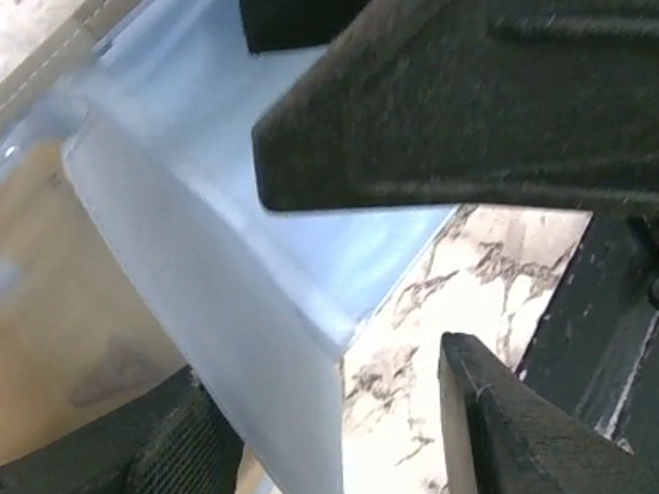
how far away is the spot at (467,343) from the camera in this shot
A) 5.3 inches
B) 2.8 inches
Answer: A
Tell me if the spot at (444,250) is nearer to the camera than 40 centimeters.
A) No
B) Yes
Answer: B
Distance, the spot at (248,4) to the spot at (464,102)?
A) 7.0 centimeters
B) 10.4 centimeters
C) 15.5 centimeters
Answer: A
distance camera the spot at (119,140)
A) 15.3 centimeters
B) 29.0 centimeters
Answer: A
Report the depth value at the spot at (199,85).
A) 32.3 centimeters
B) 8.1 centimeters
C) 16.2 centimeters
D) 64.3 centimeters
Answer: C
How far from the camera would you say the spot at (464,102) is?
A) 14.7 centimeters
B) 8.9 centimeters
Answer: B
